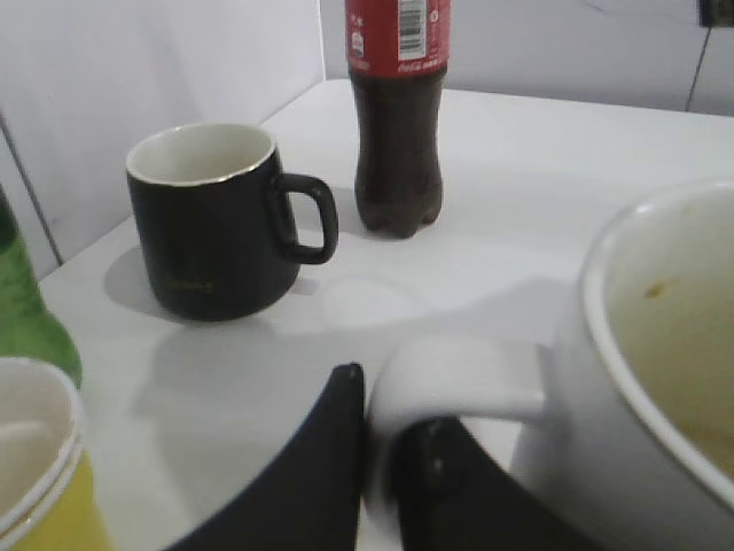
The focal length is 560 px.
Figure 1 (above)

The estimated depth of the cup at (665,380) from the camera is 13.1 centimetres.
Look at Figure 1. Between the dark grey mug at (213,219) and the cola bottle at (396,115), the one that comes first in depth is the dark grey mug.
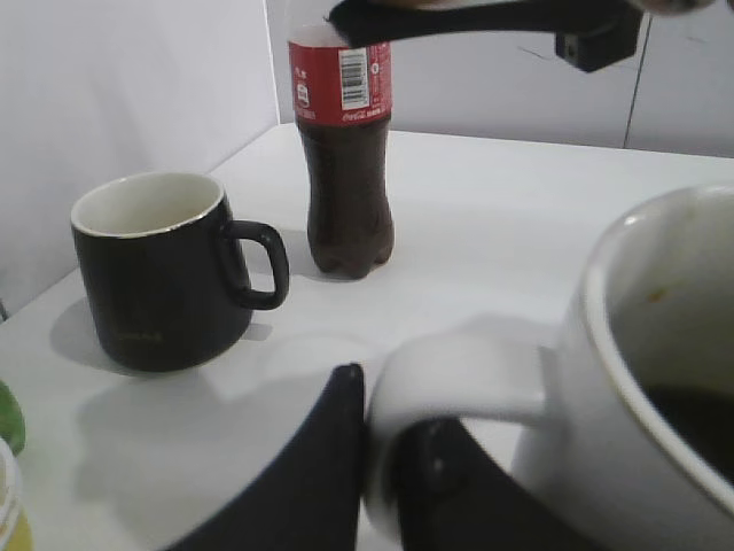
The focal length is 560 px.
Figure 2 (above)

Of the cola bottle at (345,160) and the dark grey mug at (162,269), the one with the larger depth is the cola bottle.
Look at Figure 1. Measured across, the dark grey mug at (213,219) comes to 10.6 centimetres.
